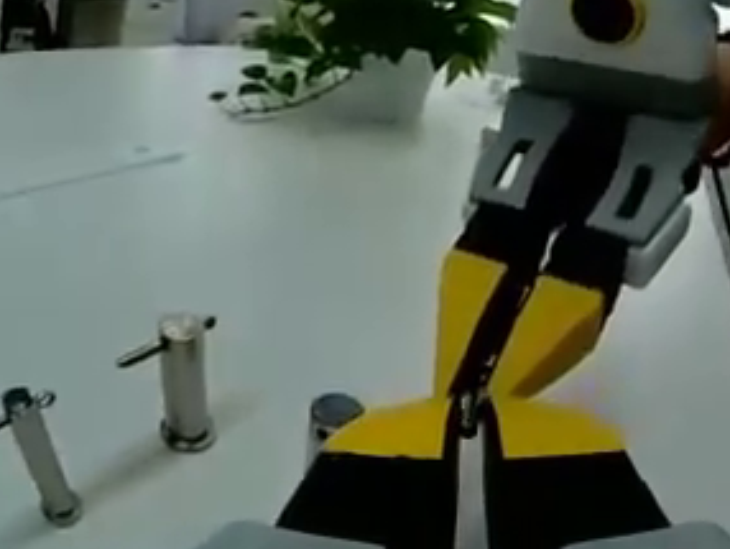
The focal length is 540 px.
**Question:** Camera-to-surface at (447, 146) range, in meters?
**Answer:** 0.792 meters

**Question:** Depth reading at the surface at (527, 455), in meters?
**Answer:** 0.088 meters

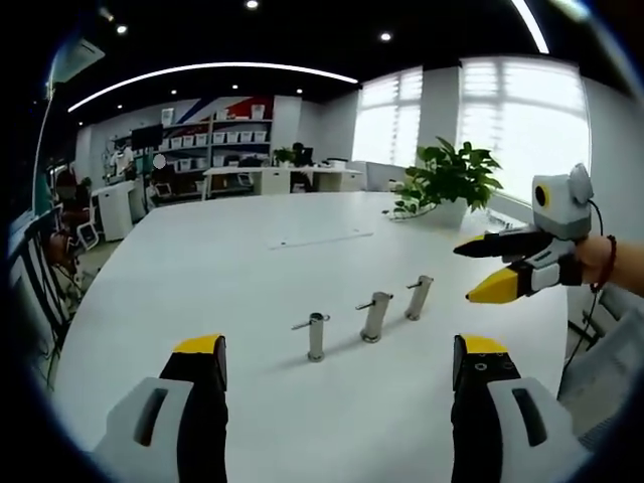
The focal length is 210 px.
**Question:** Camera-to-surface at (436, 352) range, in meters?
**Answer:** 0.223 meters

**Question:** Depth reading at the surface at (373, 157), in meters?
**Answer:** 3.799 meters

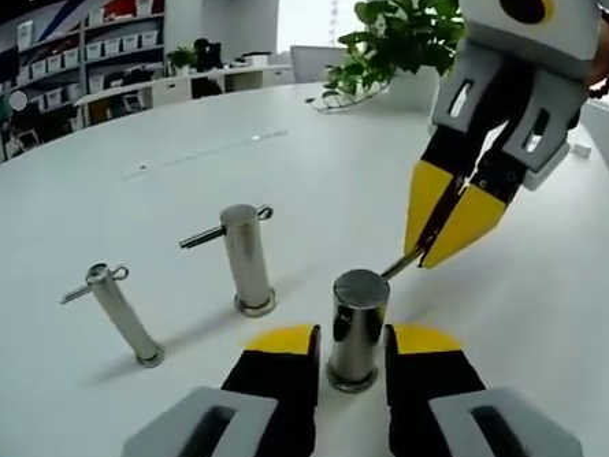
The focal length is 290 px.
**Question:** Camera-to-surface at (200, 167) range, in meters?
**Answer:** 0.365 meters

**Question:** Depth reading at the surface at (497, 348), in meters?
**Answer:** 0.131 meters

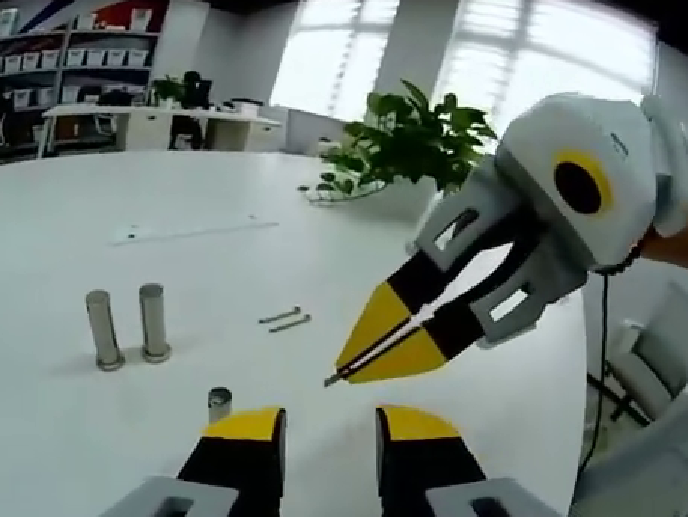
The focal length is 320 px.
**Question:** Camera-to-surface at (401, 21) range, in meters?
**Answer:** 2.479 meters

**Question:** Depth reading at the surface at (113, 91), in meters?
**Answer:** 2.364 meters

